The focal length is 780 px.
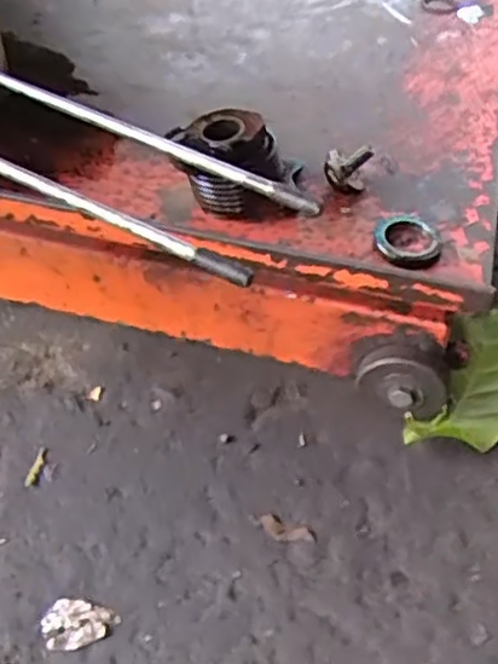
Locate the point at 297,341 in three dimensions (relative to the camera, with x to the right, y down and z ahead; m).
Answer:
(0.029, 0.006, 0.456)

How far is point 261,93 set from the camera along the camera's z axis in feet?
1.259

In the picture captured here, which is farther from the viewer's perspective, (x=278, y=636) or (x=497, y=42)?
(x=497, y=42)

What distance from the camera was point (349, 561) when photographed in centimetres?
40.7

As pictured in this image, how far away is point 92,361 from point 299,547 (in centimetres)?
17.9

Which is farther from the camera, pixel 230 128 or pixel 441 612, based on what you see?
pixel 441 612

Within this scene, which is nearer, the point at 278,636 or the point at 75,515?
the point at 278,636

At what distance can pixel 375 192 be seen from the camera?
339mm

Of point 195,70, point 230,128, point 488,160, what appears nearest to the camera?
point 230,128

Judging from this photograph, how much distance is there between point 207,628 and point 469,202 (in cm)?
23.6

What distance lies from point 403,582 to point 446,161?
8.29 inches

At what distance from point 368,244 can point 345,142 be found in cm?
7.2

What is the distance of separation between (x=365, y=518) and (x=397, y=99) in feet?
0.722

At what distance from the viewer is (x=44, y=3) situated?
0.440 metres

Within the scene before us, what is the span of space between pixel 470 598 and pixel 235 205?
232 millimetres

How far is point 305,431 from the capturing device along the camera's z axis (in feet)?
1.497

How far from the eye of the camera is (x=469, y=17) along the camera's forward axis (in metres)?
0.449

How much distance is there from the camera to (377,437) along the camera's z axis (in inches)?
17.96

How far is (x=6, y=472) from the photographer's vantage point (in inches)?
17.35

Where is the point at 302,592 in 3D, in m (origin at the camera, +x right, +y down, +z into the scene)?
(0.027, 0.131, 0.396)

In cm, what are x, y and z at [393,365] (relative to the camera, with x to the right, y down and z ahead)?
(7.9, 1.8, 42.4)

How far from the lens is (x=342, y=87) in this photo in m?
0.395

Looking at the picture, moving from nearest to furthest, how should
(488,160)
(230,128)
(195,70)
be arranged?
(230,128)
(488,160)
(195,70)
